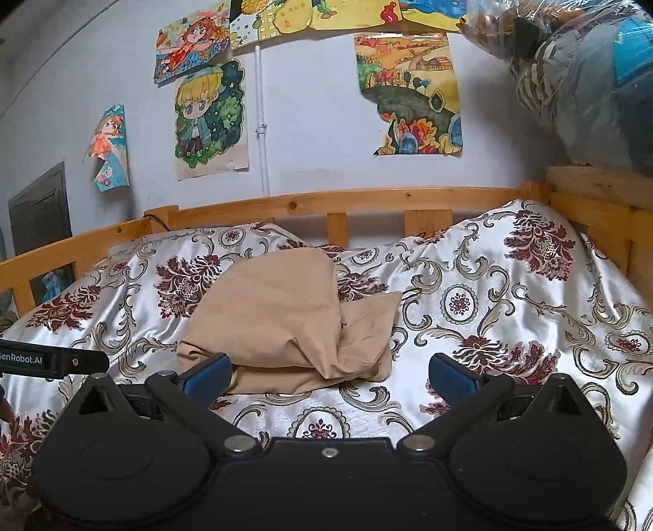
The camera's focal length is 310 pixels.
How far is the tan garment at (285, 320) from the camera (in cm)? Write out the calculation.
True size ≈ 25.6 cm
Opposite edges: (188, 320), (394, 321)
Size in pixels = √((394 − 188)² + (321 − 320)²) = 206 px
Depth = focal length × true size / size in pixels = 310 × 25.6 / 206 = 38.5 cm
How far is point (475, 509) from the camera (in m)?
0.034
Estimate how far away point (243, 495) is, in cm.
3.9
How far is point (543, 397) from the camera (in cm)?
6.7
